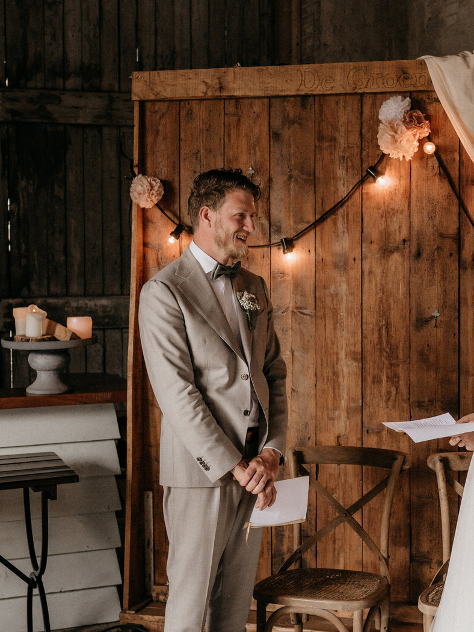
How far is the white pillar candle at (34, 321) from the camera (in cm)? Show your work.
Edges: (35, 304), (33, 337)
True size ~ 14.8 cm
Apparent size = sqrt((35 - 33)**2 + (337 - 304)**2) = 33 px
Focal length ~ 880 px
Distance = focal length * true size / apparent size = 880 * 14.8 / 33 = 394.7 cm
